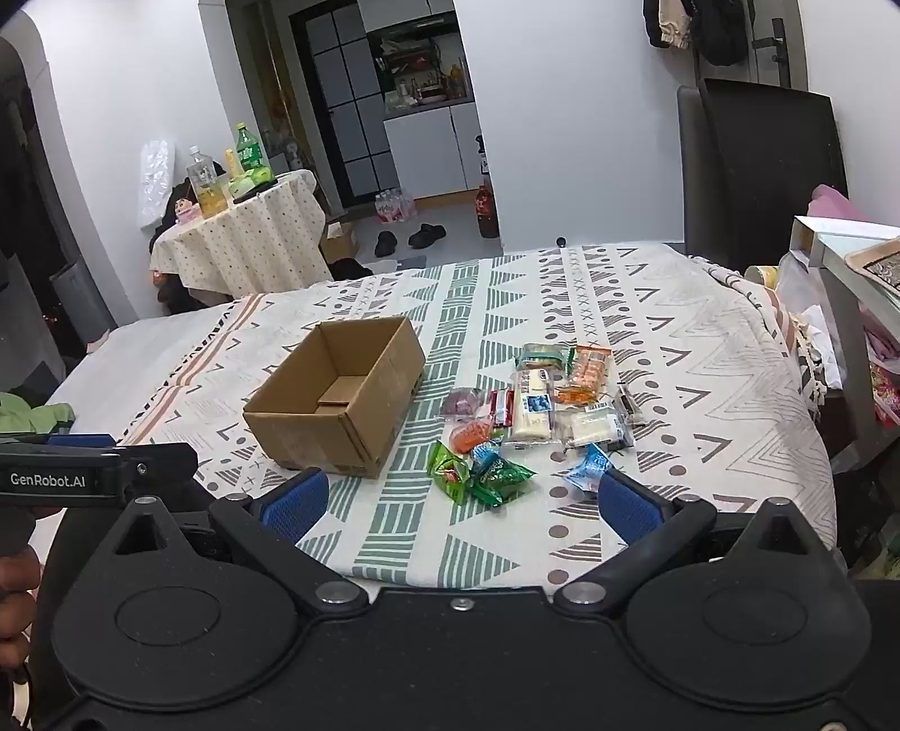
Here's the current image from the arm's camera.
Cutting a strip off one side of this photo to lose the green packet at (448, 470) but keep the small blue packet at (585, 475), which side should I cut, right or left?
1: right 2: left
-> 2
Does a tool sliding straight from the small blue packet at (585, 475) to the green packet at (448, 470) move toward the image's right edge?
1: yes 2: no
-> 2
